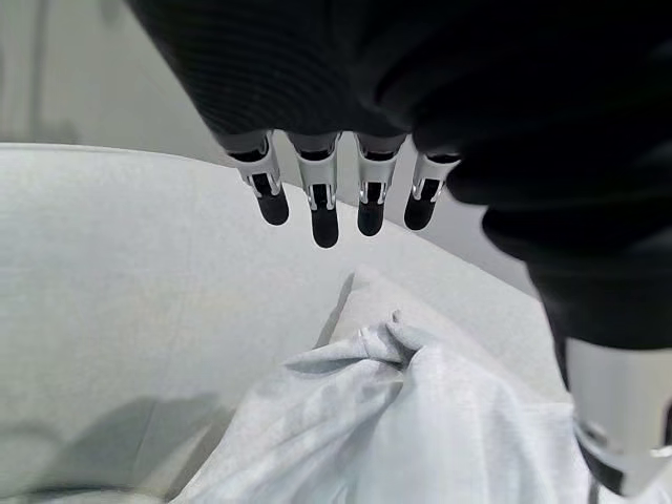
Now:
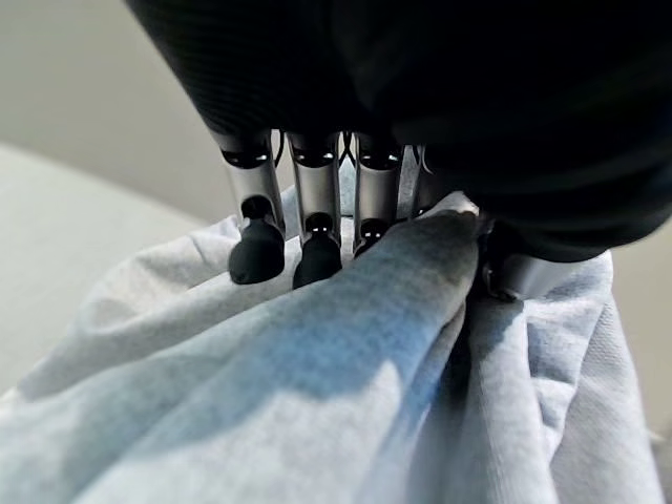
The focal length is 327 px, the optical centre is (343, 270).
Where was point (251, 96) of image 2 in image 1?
on the gripper
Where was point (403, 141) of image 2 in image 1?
on the gripper
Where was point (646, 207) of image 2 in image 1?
on the gripper
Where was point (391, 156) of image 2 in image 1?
on the gripper
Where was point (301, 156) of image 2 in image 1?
on the gripper
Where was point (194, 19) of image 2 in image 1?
on the gripper
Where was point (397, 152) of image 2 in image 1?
on the gripper
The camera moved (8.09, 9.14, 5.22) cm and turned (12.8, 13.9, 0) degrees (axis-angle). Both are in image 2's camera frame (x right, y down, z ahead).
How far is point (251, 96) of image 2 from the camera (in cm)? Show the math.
Match in image 1: it moves with the camera, so can't triangulate
Depth by eye: about 7.1 cm
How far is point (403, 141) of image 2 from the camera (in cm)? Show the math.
Match in image 1: it moves with the camera, so can't triangulate
Depth by eye: about 6.6 cm
